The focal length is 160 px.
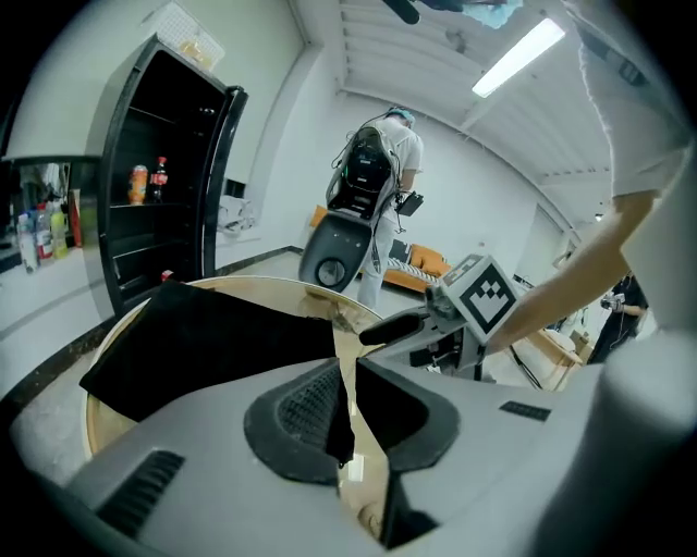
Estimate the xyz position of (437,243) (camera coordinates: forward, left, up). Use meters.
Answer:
(2.468, -1.406, 0.540)

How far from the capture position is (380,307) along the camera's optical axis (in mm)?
1690

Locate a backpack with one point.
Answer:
(381, 180)

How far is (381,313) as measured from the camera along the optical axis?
1584 millimetres

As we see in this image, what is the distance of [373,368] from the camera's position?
9.3cm

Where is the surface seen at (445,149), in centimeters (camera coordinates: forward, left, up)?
(201.6, -151.5, 201.9)

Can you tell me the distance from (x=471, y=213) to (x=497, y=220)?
60.1 centimetres

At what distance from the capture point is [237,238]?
4.036ft

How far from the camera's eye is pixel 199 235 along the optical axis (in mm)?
481

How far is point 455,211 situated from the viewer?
2.31 metres

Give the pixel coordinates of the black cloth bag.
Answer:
(207,342)

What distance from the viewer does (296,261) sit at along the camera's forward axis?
2148 millimetres

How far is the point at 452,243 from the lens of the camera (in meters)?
2.45

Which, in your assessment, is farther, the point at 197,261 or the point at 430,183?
the point at 430,183

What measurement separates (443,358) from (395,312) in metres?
1.58

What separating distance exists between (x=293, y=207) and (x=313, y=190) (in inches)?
17.02

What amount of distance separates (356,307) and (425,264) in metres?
1.93

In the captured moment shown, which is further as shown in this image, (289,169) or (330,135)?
(330,135)

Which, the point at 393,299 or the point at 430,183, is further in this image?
the point at 430,183
